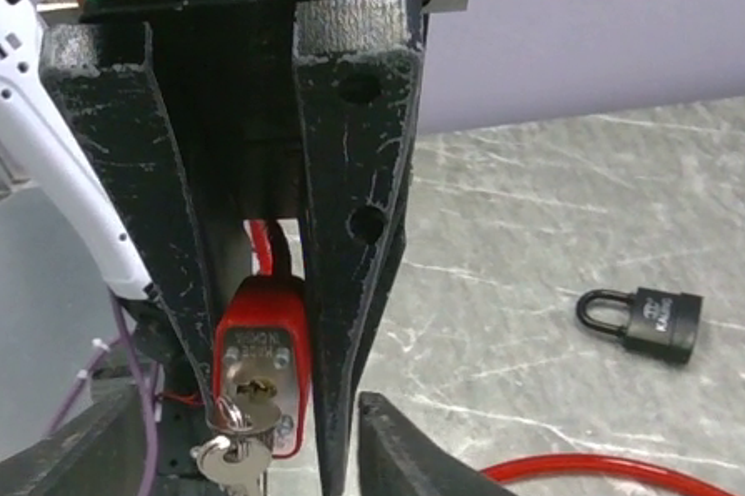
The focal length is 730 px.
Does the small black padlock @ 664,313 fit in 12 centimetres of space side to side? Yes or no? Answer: yes
